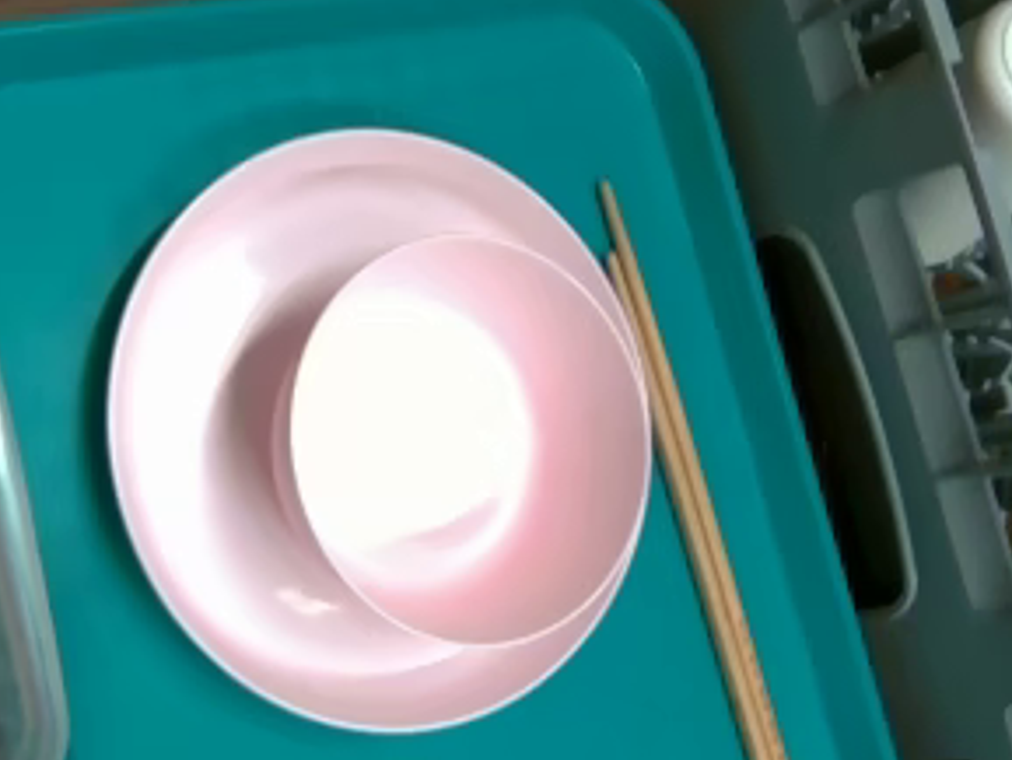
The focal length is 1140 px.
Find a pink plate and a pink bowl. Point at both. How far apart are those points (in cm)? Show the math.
Pink plate: at (351, 190), depth ~ 36.4 cm
Pink bowl: at (470, 429), depth ~ 37.7 cm
Difference across the image ~ 8.6 cm
Depth difference = 37.7 - 36.4 = 1.3 cm
Distance = sqrt(difference across the image**2 + depth difference**2) = sqrt(8.6**2 + 1.3**2) = 8.7 cm
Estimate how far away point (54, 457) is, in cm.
32.8
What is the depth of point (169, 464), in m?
0.333
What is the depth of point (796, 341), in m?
0.436
